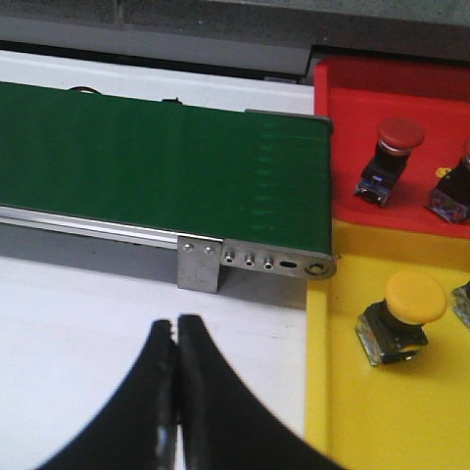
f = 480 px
Using the camera on the wrist, should the hand be nudged up or down to point right at the yellow tray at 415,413?
A) up
B) down
Answer: B
Left/right offset of the red button at 402,134 with respect to the end effector?
A) right 19 cm
B) left 19 cm
Answer: A
Is the yellow button at 415,299 leftward or rightward of the gripper?
A) left
B) right
Answer: B
How far does the yellow tray sit to either side of the jaws?
A) left 16 cm
B) right 16 cm
Answer: B
